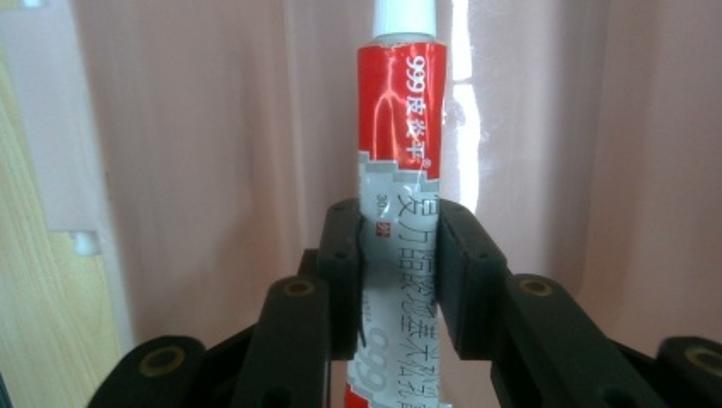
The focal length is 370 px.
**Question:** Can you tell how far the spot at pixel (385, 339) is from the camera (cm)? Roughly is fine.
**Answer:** 9 cm

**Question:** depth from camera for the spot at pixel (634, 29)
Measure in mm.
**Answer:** 153 mm

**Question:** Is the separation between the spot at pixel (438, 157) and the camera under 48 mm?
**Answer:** no

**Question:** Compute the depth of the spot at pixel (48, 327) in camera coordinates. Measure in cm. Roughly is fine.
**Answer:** 21 cm

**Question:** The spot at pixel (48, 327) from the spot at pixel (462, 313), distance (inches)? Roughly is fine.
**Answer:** 10 in

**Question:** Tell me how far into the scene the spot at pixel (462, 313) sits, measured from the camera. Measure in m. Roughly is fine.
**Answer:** 0.08 m

